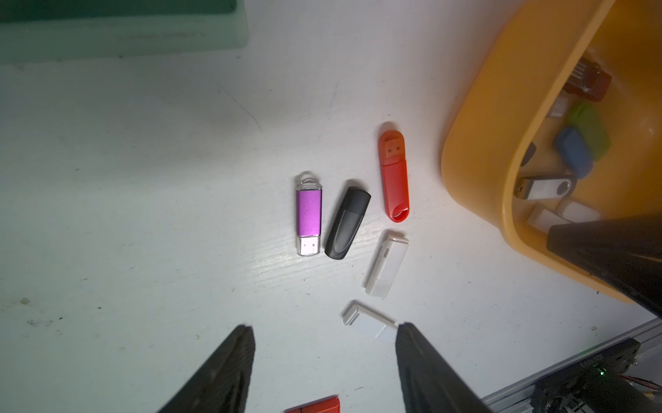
[request] gripper aperture needed for the black flash drive near column 352, row 208?
a: 90 mm
b: 53 mm
c: 31 mm
d: 18 mm
[reply] d
[request] So how long's the red flash drive near column 391, row 141?
a: 292 mm
b: 64 mm
c: 137 mm
d: 30 mm
[reply] b
[request] Grasp planning: width of the red flash drive near column 391, row 141? A rough figure will do.
[reply] 18 mm
[request] ok so the white flash drive near column 394, row 245 and the purple flash drive near column 309, row 190, which one is further away from the camera in this shot
a: the white flash drive
b: the purple flash drive
[reply] a
[request] Measure longest side of the black flash drive near column 352, row 208.
a: 26 mm
b: 52 mm
c: 13 mm
d: 7 mm
[reply] b
[request] If you stretched a string from the purple flash drive near column 309, row 190 straight to the red flash drive near column 391, row 141, how long would it be?
a: 62 mm
b: 109 mm
[reply] a
